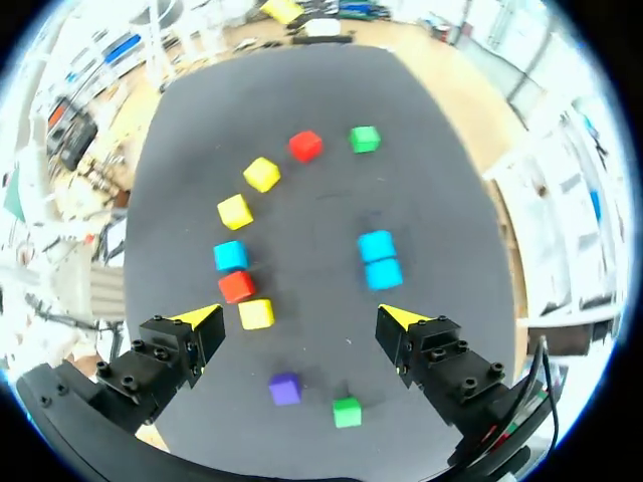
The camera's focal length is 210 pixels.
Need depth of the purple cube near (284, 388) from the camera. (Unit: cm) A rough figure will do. Roughly 20 cm.
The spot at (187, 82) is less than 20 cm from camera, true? No
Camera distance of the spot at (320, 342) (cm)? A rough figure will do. About 24 cm from the camera.
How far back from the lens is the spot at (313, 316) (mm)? The depth is 249 mm.
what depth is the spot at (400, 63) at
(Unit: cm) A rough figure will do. Estimated at 40 cm.
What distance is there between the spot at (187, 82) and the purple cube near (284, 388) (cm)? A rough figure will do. roughly 68 cm
